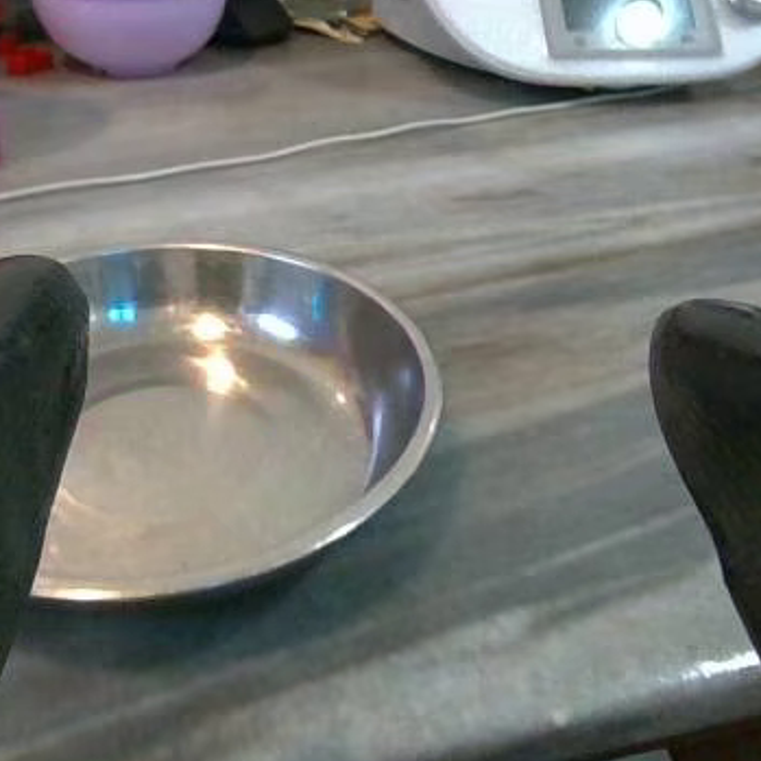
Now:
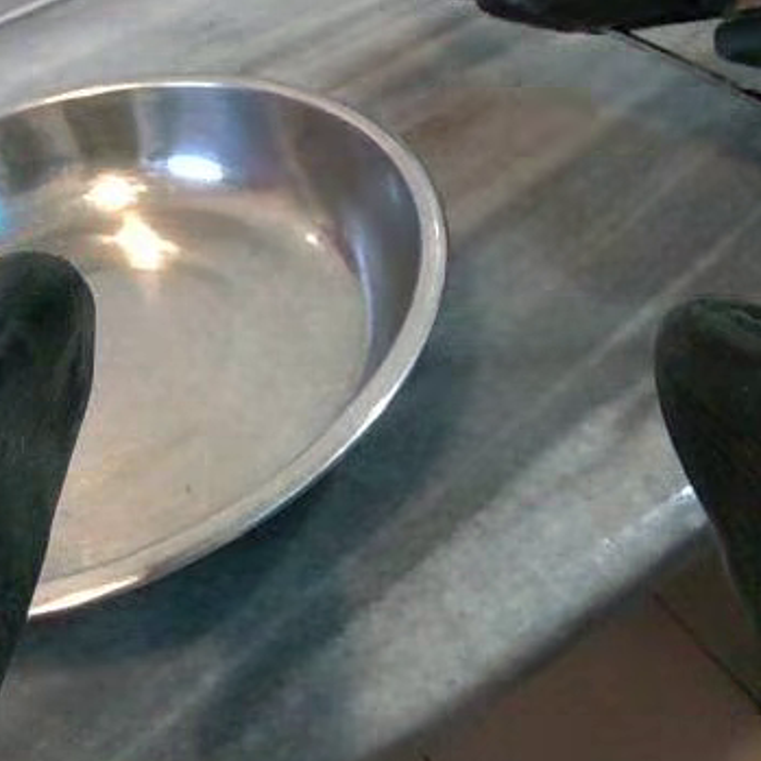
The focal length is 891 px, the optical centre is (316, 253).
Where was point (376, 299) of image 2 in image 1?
[377, 461]
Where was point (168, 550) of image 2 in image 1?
[148, 587]
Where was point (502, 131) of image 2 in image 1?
[538, 369]
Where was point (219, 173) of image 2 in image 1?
[293, 335]
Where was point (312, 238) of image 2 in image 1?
[345, 404]
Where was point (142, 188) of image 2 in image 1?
[236, 331]
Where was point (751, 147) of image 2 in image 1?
hidden
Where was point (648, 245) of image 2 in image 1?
[617, 495]
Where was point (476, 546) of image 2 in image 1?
[378, 676]
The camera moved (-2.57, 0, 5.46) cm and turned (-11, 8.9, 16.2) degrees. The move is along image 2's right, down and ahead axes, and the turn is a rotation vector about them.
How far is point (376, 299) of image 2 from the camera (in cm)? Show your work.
In image 1: (377, 461)
Lens distortion: small
Without the rotation = (377, 461) rotated by (11, -8.9, -16.2) degrees = (270, 283)
Disparity in x = 270 - 376 = -106 px
Pixels from centre = 270 - 316 = -46 px
Depth = (focal length * move right - pixels from centre * move ahead) / disparity = (891 * (-2.57) - (-46) * 5.46) / (-106) = (-2289.87 - (-251.16)) / (-106) = -2038.71 / (-106) = 19.2 cm
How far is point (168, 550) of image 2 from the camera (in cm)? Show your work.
In image 1: (148, 587)
Lens distortion: small
Without the rotation = (148, 587) rotated by (11, -8.9, -16.2) degrees = (90, 464)
Disparity in y = 464 - 550 = -86 px
Pixels from centre = 464 - 253 = 211 px
Depth = (focal length * move down - pixels from centre * move ahead) / disparity = (891 * 0 - 211 * 5.46) / (-86) = (0 - 1152.06) / (-86) = -1152.06 / (-86) = 13.4 cm
